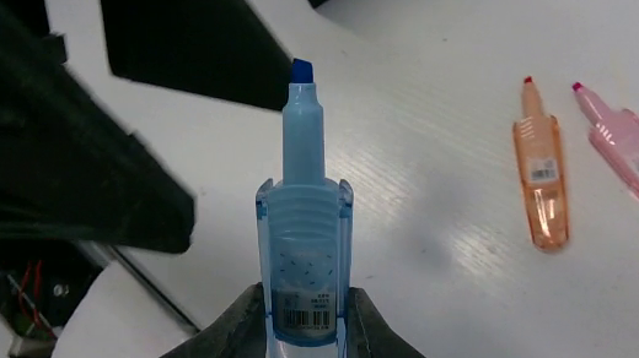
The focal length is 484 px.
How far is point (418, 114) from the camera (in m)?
0.342
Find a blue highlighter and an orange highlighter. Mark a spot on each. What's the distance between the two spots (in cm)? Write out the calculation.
Blue highlighter: pixel (304, 278), depth: about 13.3 cm
Orange highlighter: pixel (538, 180), depth: about 29.0 cm
Gap in the image plane: about 14.2 cm
Depth gap = 29.0 - 13.3 = 15.7 cm
Distance = sqrt(gap in the image plane^2 + depth gap^2) = sqrt(14.2^2 + 15.7^2) = 21.2 cm
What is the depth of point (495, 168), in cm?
31.4
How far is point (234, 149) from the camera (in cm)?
39.9
